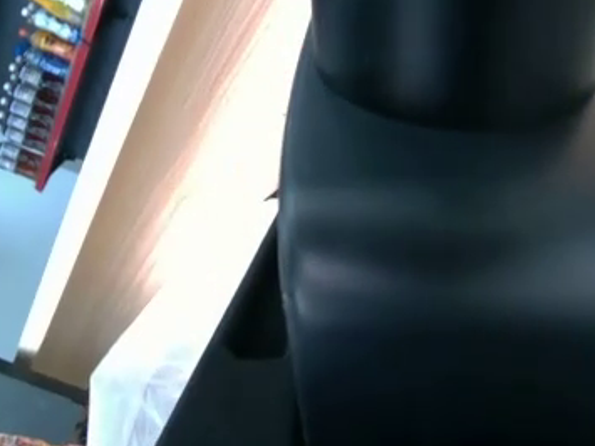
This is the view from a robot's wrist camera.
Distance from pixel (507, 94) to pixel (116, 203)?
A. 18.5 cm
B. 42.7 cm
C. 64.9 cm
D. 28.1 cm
B
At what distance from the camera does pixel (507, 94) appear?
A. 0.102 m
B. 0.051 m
B
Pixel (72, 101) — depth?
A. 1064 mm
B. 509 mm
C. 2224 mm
C
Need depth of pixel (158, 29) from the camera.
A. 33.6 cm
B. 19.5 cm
A
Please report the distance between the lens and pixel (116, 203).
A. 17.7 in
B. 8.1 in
A
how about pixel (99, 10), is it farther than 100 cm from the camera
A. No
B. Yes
B
